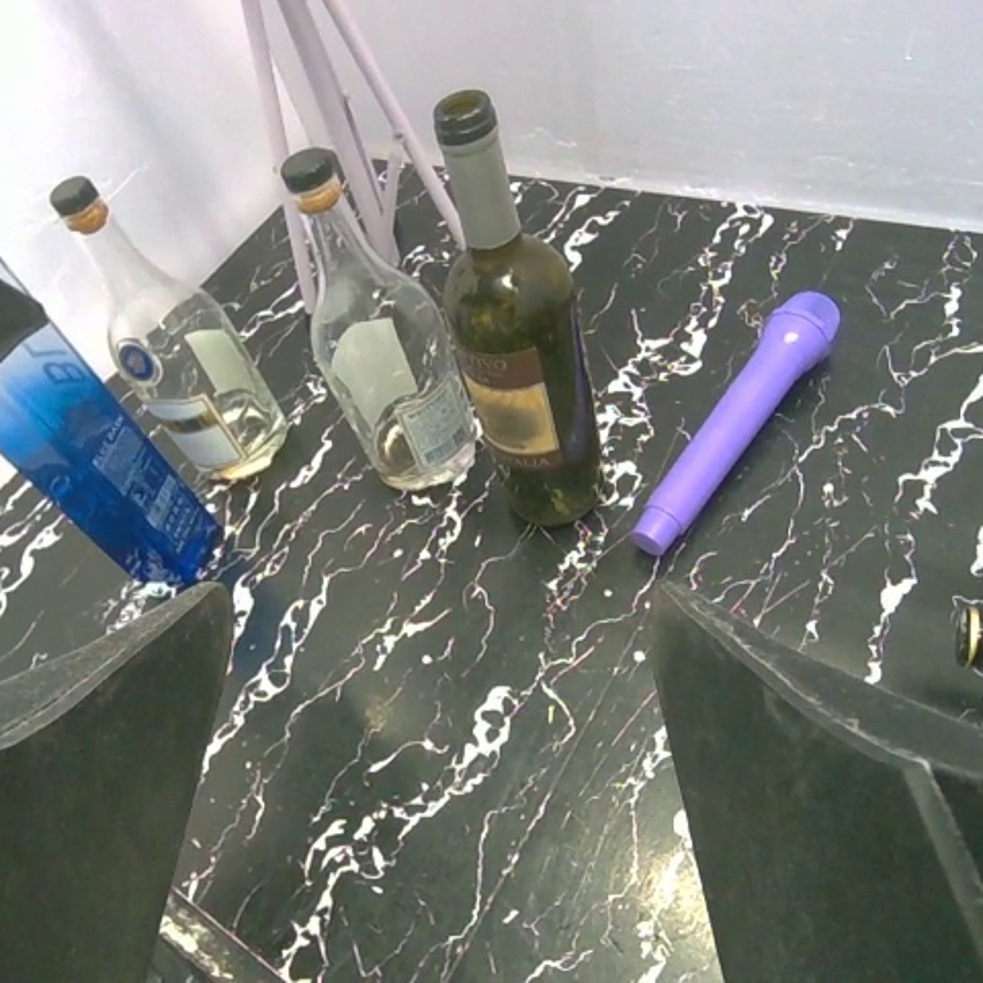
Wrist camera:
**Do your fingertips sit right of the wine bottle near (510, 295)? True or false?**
false

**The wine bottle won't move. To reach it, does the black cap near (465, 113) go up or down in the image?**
down

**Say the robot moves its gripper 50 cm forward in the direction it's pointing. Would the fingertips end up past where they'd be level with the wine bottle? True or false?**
true

